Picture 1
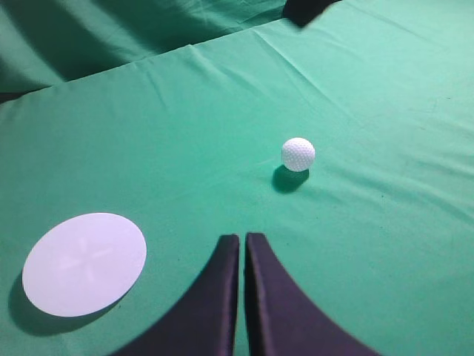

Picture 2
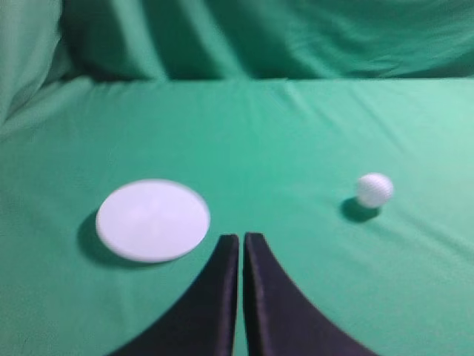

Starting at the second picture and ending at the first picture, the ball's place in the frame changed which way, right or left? left
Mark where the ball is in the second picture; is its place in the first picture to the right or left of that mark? left
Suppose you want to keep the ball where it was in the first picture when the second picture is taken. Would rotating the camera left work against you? yes
